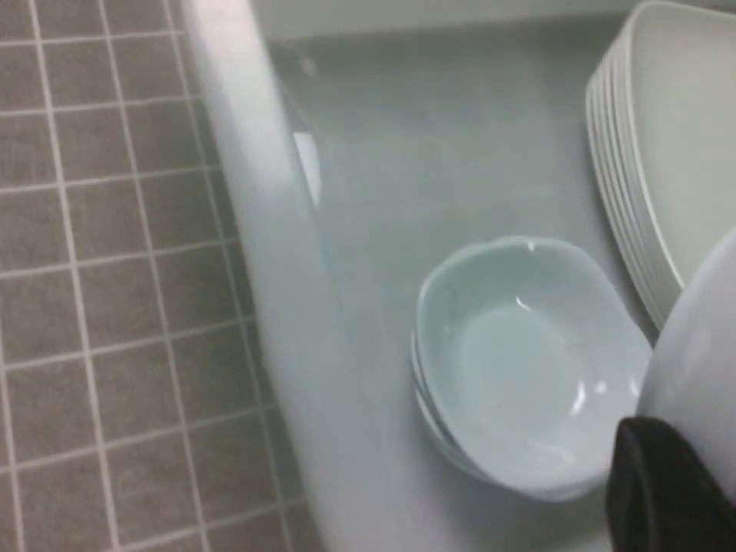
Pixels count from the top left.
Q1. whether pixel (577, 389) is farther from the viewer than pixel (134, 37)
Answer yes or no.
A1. no

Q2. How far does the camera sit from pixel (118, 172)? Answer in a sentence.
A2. The distance between the lens and pixel (118, 172) is 39.0 cm.

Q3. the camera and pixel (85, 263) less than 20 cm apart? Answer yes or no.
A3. no

